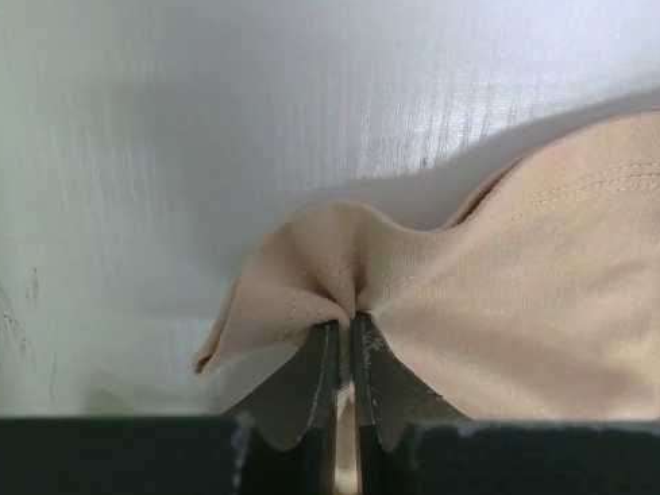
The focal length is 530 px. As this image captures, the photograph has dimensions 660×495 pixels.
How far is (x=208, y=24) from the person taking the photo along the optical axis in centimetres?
12.7

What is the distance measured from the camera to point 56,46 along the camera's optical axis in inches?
5.06

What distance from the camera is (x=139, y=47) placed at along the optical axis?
0.129m

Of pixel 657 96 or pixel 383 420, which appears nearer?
pixel 383 420

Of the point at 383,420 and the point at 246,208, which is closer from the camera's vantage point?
the point at 383,420

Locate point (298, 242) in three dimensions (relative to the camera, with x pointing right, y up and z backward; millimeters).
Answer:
(-8, 1, -141)

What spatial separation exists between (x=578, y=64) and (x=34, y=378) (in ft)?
0.580

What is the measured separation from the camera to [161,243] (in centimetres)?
14.6

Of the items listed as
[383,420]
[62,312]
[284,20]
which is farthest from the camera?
[62,312]

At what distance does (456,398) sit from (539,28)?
105 millimetres

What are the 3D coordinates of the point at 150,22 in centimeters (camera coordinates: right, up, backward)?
(-4.2, 5.3, -12.7)

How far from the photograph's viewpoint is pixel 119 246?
0.146 meters

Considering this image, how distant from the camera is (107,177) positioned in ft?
0.458

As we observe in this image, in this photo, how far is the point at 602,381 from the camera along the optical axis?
0.517 feet

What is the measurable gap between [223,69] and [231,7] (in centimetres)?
1.4

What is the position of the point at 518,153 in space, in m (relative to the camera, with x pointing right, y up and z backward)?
(0.050, 0.025, -0.138)

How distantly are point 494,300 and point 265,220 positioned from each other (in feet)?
0.223

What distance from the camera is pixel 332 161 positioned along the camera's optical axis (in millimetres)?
139

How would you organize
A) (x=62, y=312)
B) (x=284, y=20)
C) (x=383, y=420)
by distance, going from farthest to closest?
1. (x=62, y=312)
2. (x=284, y=20)
3. (x=383, y=420)

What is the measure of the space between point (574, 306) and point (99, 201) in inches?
5.30

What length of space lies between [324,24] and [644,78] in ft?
0.269

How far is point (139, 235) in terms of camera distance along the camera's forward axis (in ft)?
0.477

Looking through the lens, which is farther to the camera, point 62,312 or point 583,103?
point 62,312
